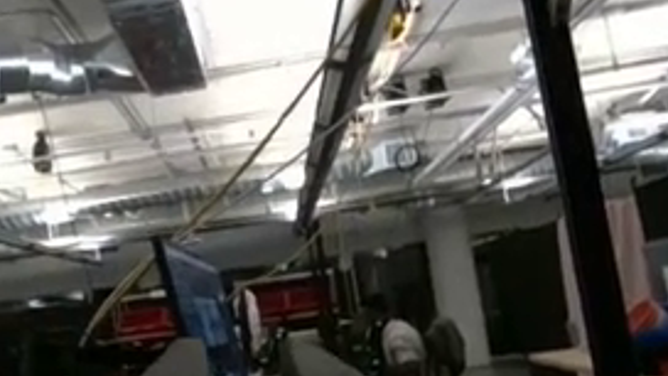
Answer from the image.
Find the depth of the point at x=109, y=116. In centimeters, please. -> 509.2 centimeters
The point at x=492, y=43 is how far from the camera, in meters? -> 5.301 meters
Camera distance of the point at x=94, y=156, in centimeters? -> 558.9 centimeters
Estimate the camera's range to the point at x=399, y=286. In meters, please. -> 5.521 meters
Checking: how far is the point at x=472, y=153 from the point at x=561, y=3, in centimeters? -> 499.4 centimeters
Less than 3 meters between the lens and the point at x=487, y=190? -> no
